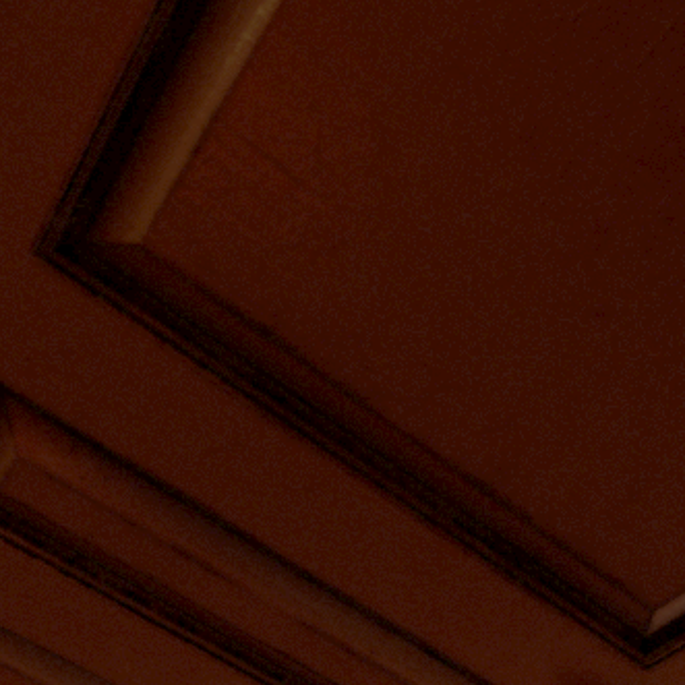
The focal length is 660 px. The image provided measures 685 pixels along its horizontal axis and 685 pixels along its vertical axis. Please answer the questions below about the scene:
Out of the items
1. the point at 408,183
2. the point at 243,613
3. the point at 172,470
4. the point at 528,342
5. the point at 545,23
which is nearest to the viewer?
the point at 545,23

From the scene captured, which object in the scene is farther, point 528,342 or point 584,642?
point 584,642

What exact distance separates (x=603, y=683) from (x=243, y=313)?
2.10 ft

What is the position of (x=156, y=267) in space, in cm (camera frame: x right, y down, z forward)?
(-17, -6, 62)

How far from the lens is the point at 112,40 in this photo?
0.55m

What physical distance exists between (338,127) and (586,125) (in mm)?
191

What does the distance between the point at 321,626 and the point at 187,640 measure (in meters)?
0.19

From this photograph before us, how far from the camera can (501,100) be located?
53 centimetres

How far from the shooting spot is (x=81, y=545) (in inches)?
30.8

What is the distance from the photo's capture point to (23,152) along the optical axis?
23.1 inches

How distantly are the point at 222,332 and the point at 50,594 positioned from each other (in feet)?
1.48

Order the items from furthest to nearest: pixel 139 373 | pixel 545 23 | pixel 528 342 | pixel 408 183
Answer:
pixel 139 373
pixel 528 342
pixel 408 183
pixel 545 23

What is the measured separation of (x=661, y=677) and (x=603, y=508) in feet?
0.93

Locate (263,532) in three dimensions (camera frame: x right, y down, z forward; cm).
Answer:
(-9, 22, 74)

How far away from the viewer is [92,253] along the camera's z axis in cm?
64

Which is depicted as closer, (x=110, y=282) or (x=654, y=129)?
(x=654, y=129)

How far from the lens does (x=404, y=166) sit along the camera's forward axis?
560mm

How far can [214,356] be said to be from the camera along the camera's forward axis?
666mm

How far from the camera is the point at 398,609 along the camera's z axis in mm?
765

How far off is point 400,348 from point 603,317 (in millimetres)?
181

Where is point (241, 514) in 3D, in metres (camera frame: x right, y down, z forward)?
(-0.11, 0.20, 0.73)

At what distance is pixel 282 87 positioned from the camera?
55 centimetres

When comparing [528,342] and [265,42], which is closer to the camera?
[265,42]
